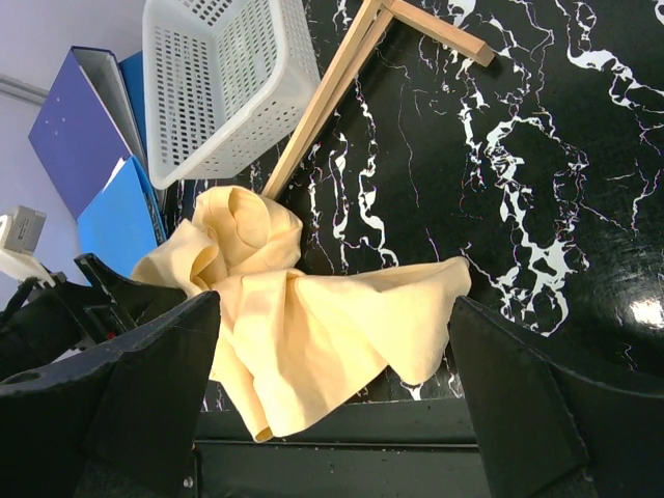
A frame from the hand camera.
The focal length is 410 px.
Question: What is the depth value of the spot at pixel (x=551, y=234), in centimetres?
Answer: 30.6

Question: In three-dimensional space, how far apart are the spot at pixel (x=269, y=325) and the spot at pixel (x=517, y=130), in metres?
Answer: 0.270

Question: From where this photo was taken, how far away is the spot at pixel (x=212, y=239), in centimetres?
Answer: 43.3

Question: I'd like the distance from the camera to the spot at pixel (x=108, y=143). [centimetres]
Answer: 70.7

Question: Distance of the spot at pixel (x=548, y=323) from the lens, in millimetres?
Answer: 299

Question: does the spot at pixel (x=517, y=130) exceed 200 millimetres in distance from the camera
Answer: Yep.

